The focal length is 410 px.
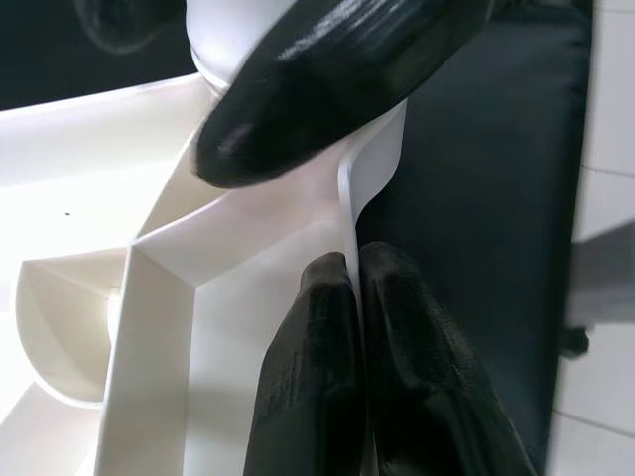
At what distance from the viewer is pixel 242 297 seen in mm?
137

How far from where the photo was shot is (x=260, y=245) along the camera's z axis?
13.6 centimetres

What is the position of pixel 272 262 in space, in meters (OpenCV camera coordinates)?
(-0.017, 0.009, 0.137)

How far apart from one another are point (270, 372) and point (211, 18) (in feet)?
0.222

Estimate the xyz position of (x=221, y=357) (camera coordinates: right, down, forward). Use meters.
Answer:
(-0.032, 0.039, 0.130)

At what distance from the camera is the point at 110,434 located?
3.73 inches

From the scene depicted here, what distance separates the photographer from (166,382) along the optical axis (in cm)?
11.8

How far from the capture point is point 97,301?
153 millimetres

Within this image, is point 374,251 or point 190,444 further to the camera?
point 190,444

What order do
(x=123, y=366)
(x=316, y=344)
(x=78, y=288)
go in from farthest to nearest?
(x=78, y=288)
(x=123, y=366)
(x=316, y=344)

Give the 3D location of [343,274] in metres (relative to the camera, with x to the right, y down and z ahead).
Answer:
(0.004, 0.007, 0.080)

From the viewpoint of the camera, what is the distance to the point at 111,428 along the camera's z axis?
96 millimetres

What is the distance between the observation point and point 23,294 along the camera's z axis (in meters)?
0.140

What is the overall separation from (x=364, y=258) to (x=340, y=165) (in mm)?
21

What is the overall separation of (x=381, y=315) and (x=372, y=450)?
0.074 feet

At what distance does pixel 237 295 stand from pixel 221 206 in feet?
0.114

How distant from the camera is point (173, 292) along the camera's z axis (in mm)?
135

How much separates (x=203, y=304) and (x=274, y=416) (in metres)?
0.089

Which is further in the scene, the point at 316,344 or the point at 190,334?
the point at 190,334

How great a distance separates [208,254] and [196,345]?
0.031 m

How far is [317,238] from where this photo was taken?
135 mm

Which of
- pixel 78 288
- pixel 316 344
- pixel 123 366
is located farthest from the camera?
pixel 78 288

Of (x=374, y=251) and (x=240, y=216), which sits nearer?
(x=374, y=251)
